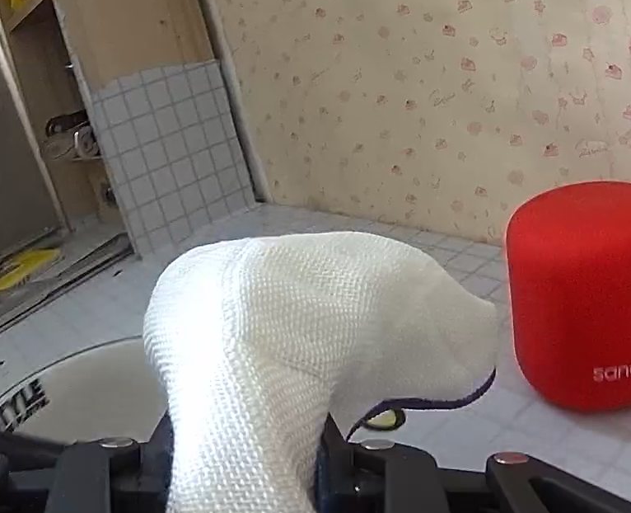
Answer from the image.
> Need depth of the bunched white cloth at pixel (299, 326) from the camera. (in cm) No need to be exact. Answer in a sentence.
I'd estimate 13 cm.
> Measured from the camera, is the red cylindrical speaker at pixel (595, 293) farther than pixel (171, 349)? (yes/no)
Yes.
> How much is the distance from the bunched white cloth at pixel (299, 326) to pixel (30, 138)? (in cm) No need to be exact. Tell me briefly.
Estimated: 66 cm.
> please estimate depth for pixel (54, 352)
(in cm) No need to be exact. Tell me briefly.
Estimated at 40 cm.
